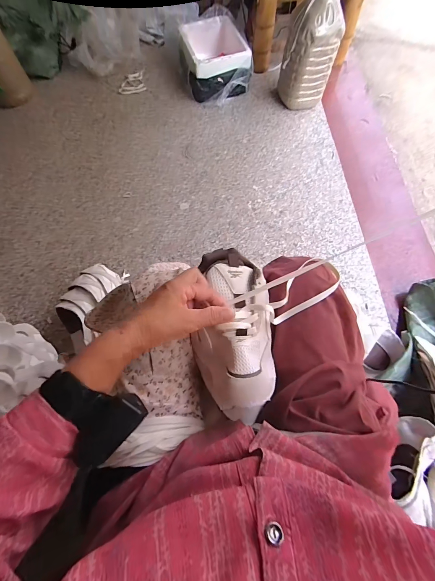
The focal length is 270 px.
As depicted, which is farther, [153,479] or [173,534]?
[153,479]

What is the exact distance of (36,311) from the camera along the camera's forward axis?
864 mm

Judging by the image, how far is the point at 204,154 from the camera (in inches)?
43.96

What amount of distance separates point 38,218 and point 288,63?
1.155 meters

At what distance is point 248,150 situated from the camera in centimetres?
111.5

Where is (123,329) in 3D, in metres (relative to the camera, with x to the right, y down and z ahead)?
(-0.095, 0.039, 0.276)

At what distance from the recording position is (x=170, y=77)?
1303 millimetres

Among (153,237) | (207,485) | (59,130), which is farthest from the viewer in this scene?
(59,130)

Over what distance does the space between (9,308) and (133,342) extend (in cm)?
81.7

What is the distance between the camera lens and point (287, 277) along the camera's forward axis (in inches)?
15.25

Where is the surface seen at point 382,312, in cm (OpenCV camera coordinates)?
(51.1, 6.6, 85.3)

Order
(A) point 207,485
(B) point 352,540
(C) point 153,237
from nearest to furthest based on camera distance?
1. (B) point 352,540
2. (A) point 207,485
3. (C) point 153,237

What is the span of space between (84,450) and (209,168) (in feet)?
3.427

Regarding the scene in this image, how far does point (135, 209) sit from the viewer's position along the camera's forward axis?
1.019 meters

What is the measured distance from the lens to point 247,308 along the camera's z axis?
36.6cm

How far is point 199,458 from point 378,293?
2.574 ft

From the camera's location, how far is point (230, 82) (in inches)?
46.25

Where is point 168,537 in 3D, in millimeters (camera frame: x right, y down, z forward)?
(-35, 175, 202)

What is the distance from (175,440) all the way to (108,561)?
0.162m

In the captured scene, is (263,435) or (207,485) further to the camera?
(263,435)

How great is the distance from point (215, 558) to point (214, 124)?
1.345 meters

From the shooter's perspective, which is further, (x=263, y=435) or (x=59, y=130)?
(x=59, y=130)

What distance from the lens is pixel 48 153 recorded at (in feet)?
3.689
